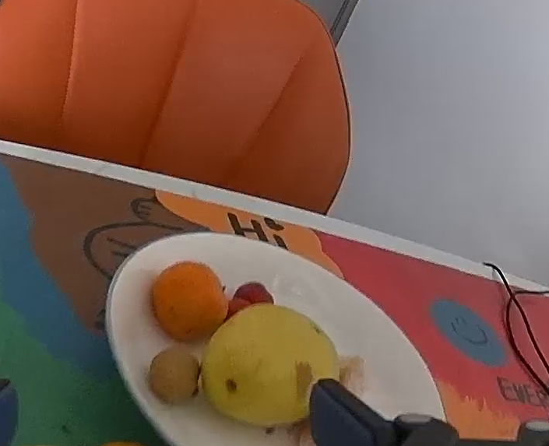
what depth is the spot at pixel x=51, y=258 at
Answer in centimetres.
It's roughly 33.1 cm from the lens.
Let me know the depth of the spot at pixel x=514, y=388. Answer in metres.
Roughly 0.470 m.
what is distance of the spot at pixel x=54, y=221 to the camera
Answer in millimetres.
Estimated at 362 mm.
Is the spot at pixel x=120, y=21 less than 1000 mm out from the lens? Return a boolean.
True
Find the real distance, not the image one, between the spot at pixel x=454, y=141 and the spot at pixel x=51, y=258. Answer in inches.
roughly 48.3 in
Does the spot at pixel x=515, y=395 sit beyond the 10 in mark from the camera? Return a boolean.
True
